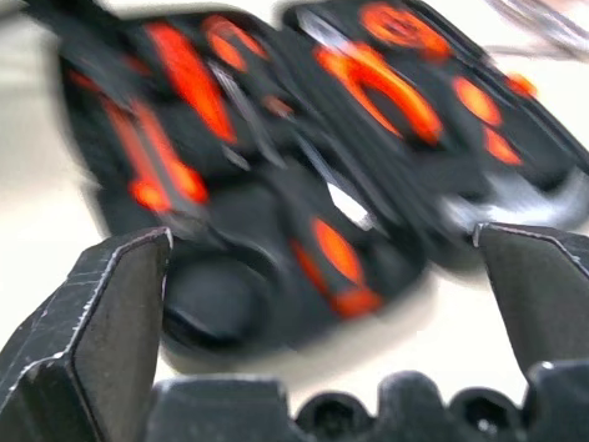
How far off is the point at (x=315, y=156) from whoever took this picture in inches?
roughly 10.1 in
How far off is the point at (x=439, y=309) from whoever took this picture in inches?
roughly 9.1 in
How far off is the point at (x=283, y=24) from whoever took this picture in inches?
roughly 13.0 in
